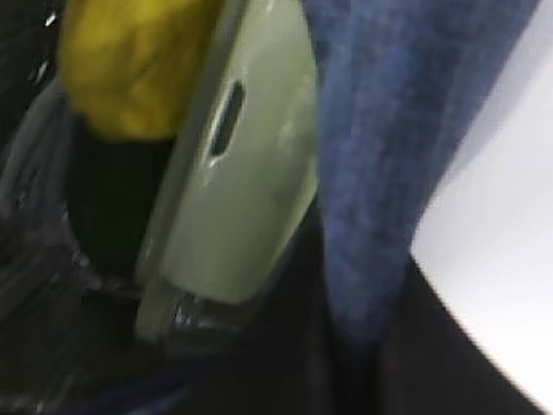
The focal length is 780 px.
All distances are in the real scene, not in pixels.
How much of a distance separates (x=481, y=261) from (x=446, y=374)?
19.1 centimetres

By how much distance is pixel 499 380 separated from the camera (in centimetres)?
7.9

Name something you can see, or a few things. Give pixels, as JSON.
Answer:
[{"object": "cucumber", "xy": [121, 201]}, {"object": "lunch box", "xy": [239, 178]}, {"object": "yellow lemon", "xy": [145, 15]}]

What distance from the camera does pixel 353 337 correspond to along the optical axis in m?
0.091

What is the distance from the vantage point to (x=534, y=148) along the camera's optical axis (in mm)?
251

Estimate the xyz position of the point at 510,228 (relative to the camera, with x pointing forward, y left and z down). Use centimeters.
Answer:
(25.8, -7.8, 0.7)

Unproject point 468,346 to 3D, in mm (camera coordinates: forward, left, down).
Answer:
(85, -21, 15)

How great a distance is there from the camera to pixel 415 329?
88 mm

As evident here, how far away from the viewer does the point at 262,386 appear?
0.079m

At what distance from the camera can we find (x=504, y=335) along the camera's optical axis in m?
0.263

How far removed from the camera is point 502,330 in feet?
0.862

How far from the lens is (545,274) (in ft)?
0.834
